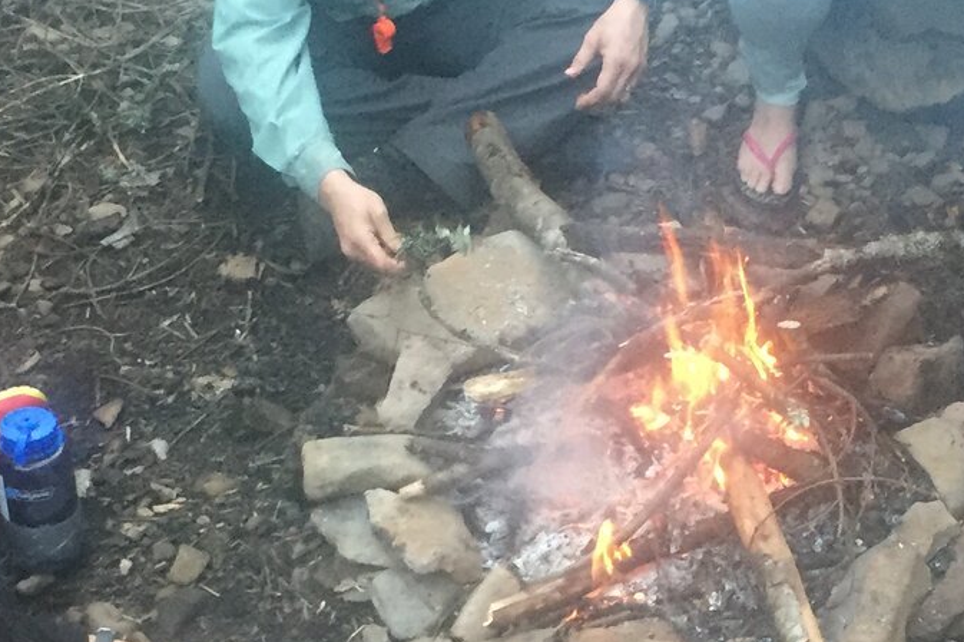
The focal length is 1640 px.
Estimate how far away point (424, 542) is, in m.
3.371
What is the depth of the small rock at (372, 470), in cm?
347.9
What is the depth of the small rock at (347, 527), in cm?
348.8
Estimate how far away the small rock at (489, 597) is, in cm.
330.5
